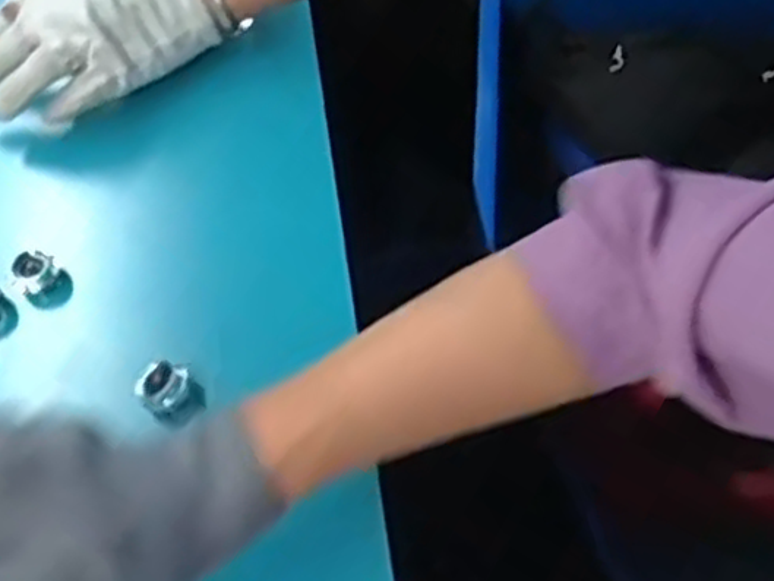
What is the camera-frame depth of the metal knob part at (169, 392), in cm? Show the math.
Edge pixels: (149, 364), (189, 418)
Physical size parallel to the image plane ≈ 3.3 cm
Size in the image = √((189 - 149)² + (418 - 364)²) = 67 px
Focal length ≈ 980 px
Depth = focal length × physical size / size in the image = 980 × 3.3 / 67 = 48.3 cm
